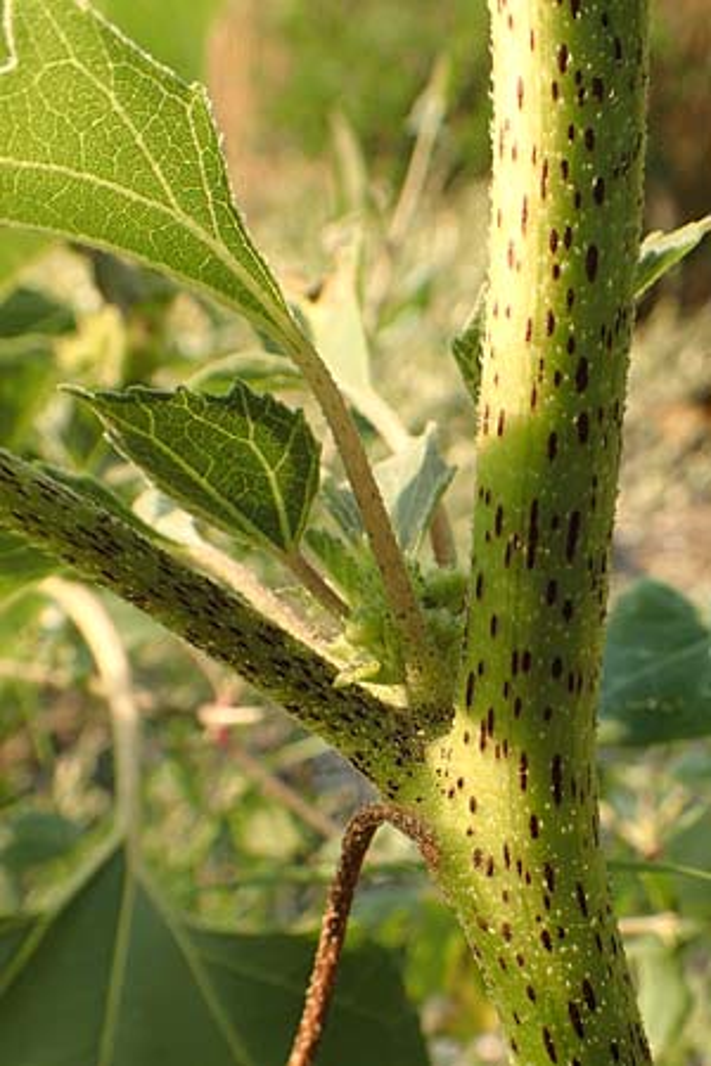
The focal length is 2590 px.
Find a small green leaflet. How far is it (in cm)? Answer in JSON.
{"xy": [219, 456], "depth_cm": 17.9}
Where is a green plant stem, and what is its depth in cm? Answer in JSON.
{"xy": [375, 529], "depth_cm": 16.6}
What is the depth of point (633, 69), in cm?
15.2
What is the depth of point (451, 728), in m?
0.162
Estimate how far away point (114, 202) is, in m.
0.171
